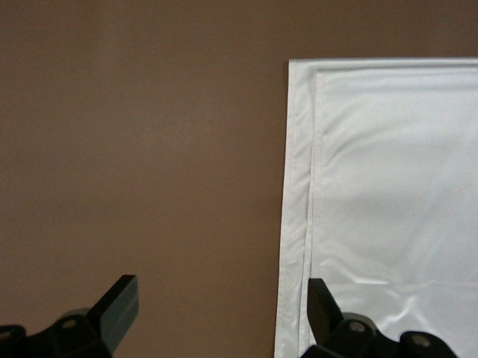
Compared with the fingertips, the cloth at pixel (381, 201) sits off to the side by 238 millimeters right.
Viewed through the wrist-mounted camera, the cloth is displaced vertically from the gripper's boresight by 3 millimeters up.
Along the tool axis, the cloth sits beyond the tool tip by 308 millimeters.
